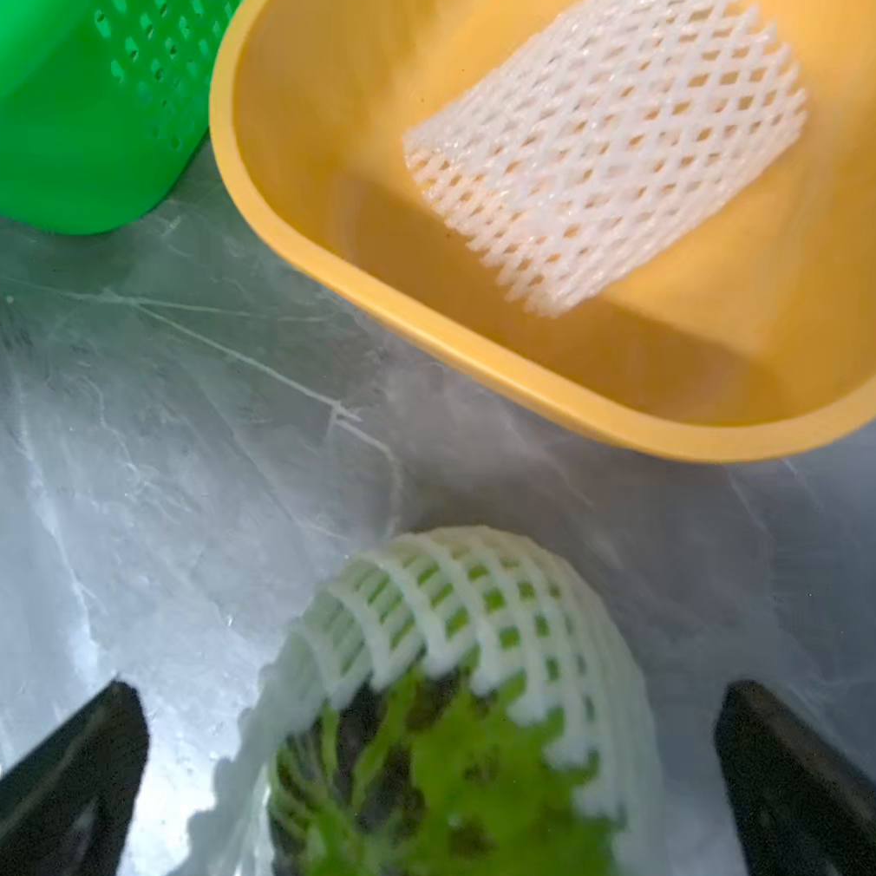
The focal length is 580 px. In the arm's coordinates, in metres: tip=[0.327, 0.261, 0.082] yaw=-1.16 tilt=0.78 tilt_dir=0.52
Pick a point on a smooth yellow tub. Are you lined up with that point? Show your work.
Smooth yellow tub: pixel (682, 433)
Where the gripper would land if lowered vertically: (444, 661)
Offset right in the picture: about 0.047 m
Offset up in the picture: about 0.044 m
Picture right, in the arm's axes = (cos(yaw), sin(yaw)) = (cos(-1.16), sin(-1.16)) = (0.399, -0.917)
Picture up, in the arm's axes = (-sin(yaw), cos(yaw)) = (0.917, 0.399)
Move = offset right * picture right + offset up * picture up = 0.047 * (0.399, -0.917) + 0.044 * (0.917, 0.399) = (0.059, -0.026) m
Goal = tip + move = (0.327, 0.261) + (0.059, -0.026) = (0.386, 0.235) m
Length of the move = sqrt(0.059^2 + (-0.026)^2) = 0.064 m
Lined up (within 0.02 m)? 0.064 >= 0.02, so no
